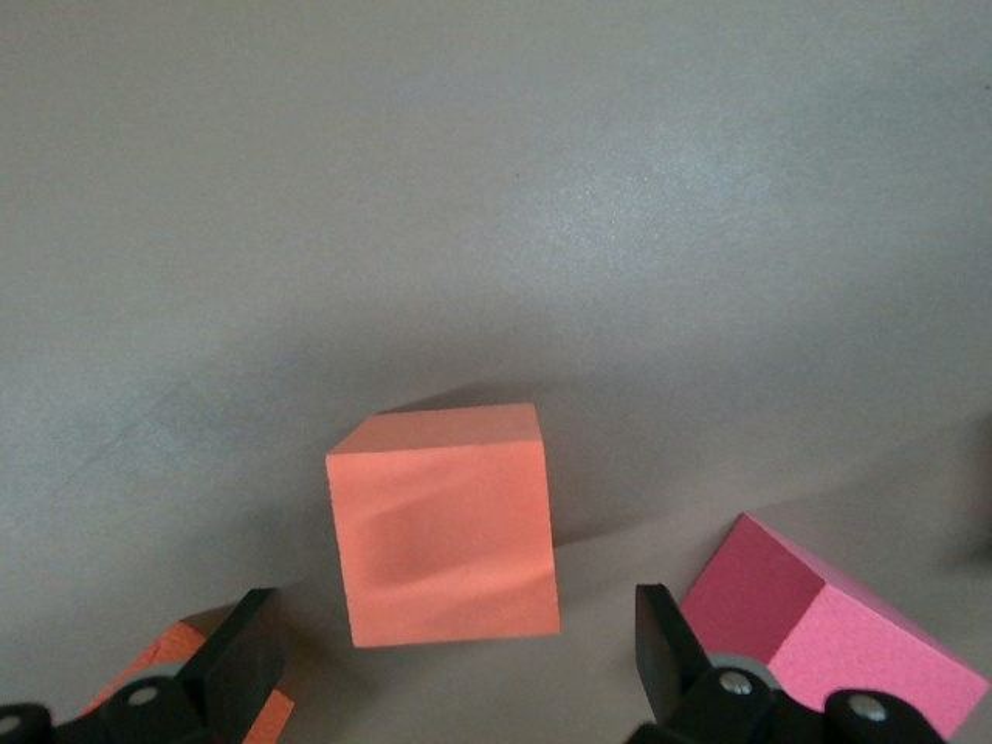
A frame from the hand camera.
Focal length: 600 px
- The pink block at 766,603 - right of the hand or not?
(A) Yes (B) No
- A
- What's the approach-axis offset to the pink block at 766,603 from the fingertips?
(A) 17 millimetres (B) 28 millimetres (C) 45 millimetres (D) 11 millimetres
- B
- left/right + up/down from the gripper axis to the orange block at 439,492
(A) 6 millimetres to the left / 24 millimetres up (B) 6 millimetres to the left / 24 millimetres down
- A
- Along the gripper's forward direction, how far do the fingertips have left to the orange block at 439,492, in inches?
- 0.5 inches.
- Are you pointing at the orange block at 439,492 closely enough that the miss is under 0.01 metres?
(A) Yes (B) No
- B
